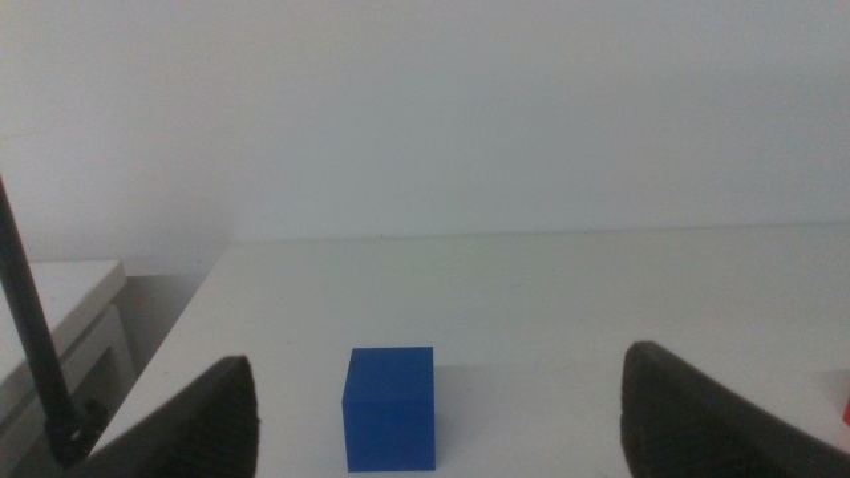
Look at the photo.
left/right distance from the fingertips to the blue cube
[centimetres] left: 2.3 cm
I need to know whether the thin dark rod is less than 20 cm from the hand's fingertips. no
How far from the camera would you say the blue cube is (centimetres)? ~31.9 cm
